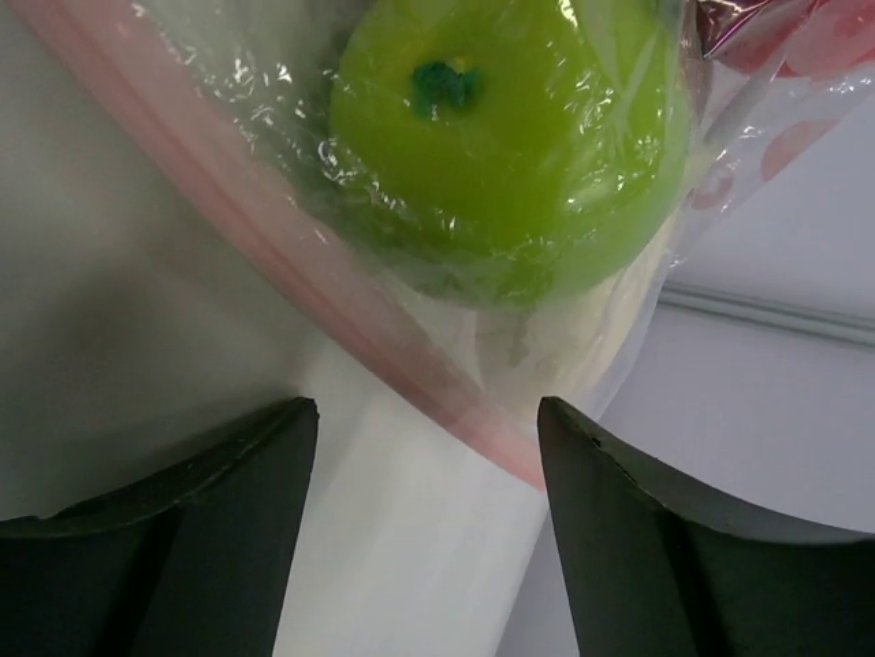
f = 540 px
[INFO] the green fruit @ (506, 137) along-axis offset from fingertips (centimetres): 0.9
